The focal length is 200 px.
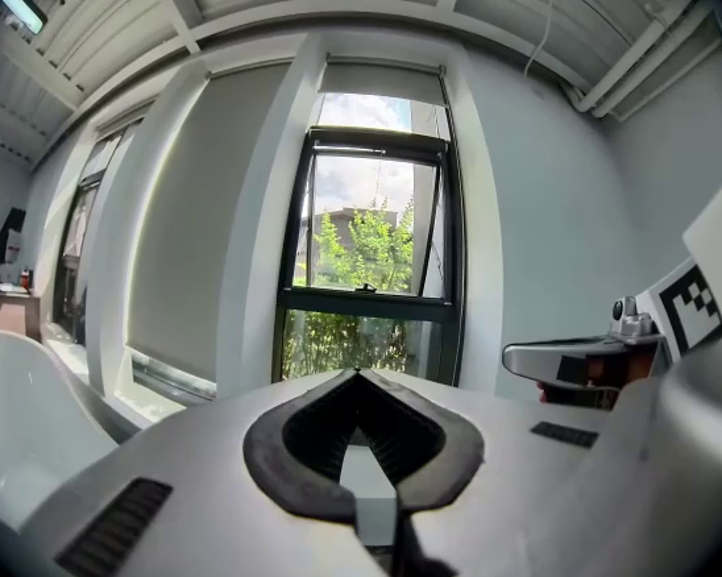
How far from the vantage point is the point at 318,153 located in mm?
916

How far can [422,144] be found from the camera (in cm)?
84.4

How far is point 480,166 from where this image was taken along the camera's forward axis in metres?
0.65

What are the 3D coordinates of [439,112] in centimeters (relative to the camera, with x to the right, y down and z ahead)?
(48.3, -105.2, 90.5)

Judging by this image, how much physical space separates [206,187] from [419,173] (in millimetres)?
1087

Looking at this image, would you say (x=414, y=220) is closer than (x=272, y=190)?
No

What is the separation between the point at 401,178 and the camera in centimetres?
97.3

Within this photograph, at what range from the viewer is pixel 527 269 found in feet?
1.83

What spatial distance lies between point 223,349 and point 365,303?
534 millimetres

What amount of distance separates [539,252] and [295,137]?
41.30 inches

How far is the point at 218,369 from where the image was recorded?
0.51 metres

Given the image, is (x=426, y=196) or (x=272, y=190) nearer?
(x=272, y=190)

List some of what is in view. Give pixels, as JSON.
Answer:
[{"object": "window", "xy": [374, 260]}]

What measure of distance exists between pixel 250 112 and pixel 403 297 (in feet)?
3.92

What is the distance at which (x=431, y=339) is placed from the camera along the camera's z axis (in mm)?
947

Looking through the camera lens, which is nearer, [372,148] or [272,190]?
[272,190]

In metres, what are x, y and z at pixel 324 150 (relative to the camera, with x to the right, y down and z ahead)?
(-0.189, -0.720, 0.898)

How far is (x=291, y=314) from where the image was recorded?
3.017ft
